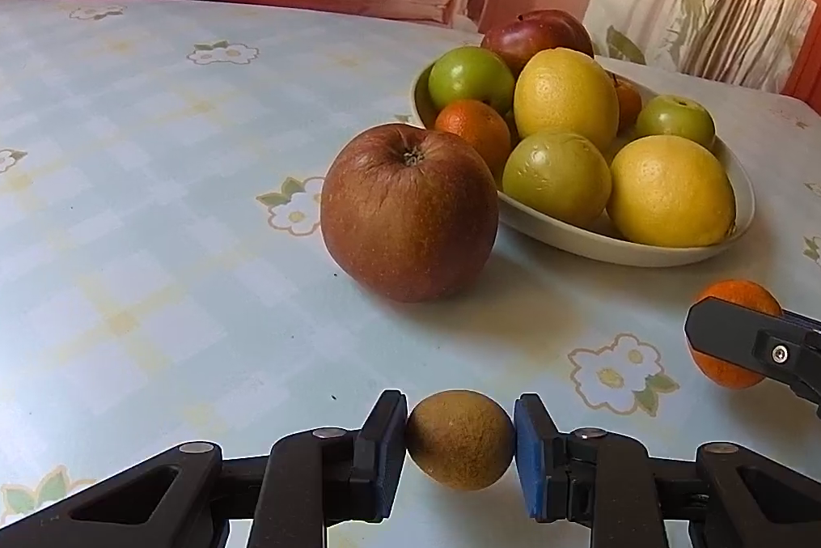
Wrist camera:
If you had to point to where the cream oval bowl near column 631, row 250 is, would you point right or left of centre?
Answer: Right
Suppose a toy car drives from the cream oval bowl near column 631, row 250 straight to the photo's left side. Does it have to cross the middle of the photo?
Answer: Yes
